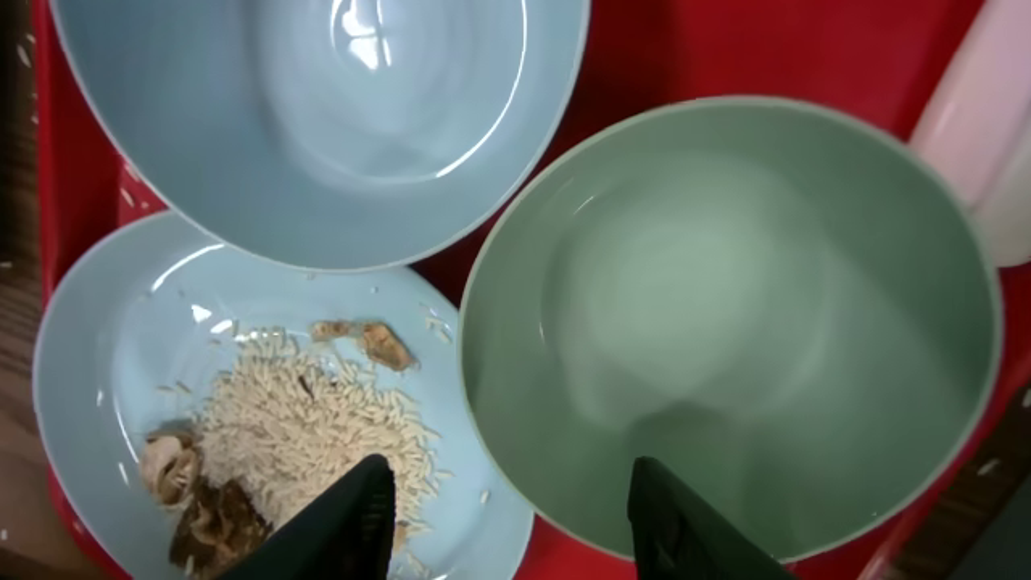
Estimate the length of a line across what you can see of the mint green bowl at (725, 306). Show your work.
True size ≈ 11.6 cm
Edge pixels: (461, 320), (1000, 337)
Size in the image = √((1000 - 461)² + (337 - 320)²) = 539 px
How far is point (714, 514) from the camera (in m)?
0.070
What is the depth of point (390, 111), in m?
0.158
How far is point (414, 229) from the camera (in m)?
0.137
